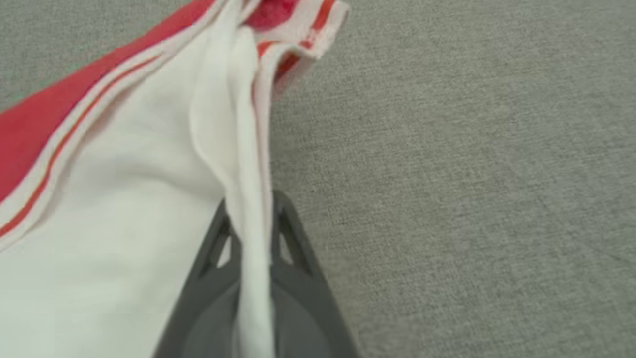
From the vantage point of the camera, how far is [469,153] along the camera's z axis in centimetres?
18.0

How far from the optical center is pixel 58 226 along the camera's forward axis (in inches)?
5.37

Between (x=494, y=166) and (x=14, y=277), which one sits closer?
(x=14, y=277)

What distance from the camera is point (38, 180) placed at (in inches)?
5.69

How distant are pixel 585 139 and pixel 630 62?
0.179 ft

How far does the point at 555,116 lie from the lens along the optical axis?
0.193 meters

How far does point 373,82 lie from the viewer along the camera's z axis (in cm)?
19.5

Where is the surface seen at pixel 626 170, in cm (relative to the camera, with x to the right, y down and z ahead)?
(10.6, -0.3, 18.1)

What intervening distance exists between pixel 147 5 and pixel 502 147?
0.170 metres

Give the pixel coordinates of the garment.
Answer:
(162, 206)

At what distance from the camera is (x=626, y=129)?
19.2 cm

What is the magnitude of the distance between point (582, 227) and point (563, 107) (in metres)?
0.053

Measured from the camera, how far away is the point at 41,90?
0.181m

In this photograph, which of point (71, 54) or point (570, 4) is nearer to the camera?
point (71, 54)

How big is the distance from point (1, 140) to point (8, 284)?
0.208ft

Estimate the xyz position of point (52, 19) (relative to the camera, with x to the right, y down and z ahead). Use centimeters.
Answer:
(-13.0, -7.9, 20.9)

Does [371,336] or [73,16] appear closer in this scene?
[371,336]

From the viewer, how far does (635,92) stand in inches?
8.05
